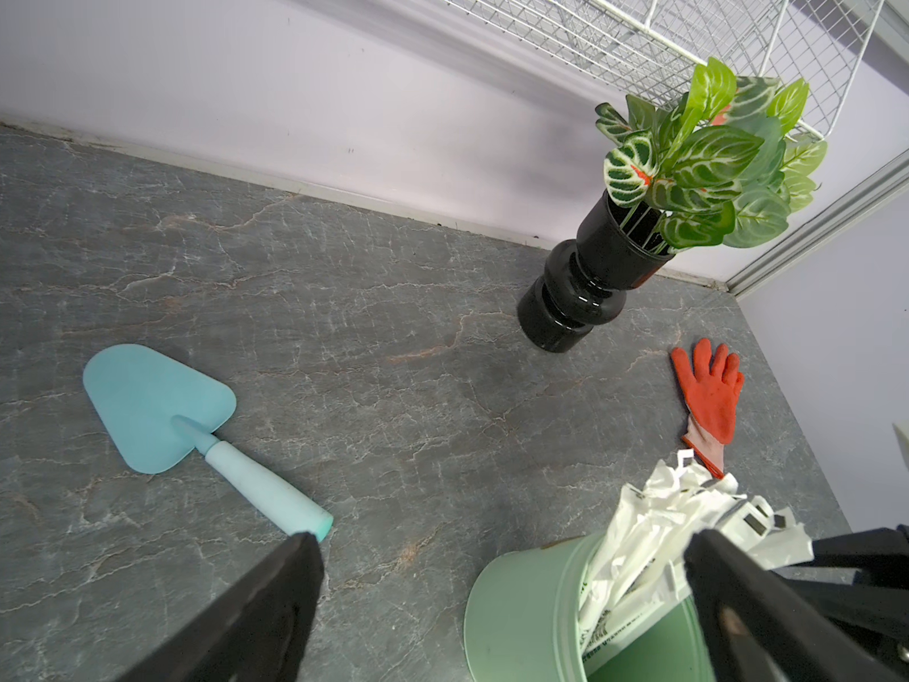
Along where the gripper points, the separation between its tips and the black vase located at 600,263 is 12 inches.
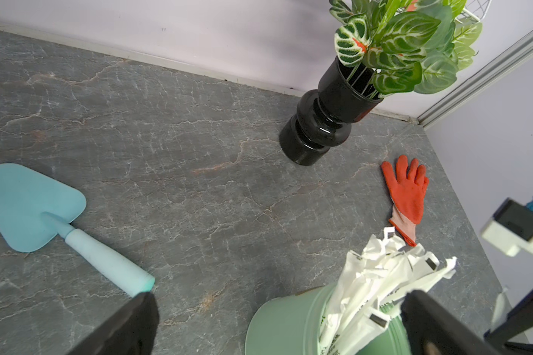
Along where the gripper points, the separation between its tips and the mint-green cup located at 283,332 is 3 inches.
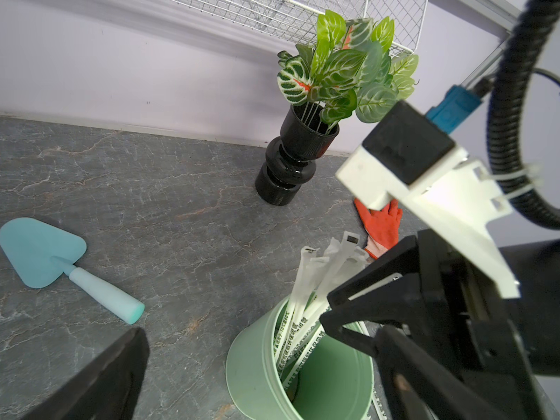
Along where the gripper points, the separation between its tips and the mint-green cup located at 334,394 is 3 inches.
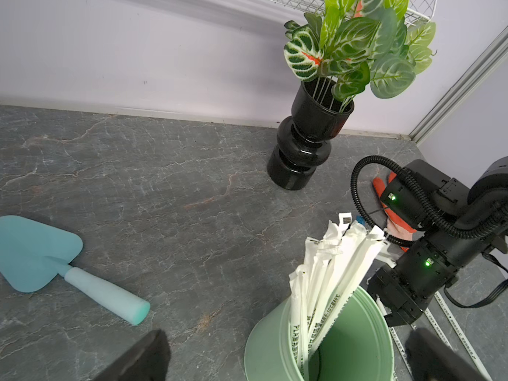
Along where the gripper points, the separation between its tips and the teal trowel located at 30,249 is 7 inches.
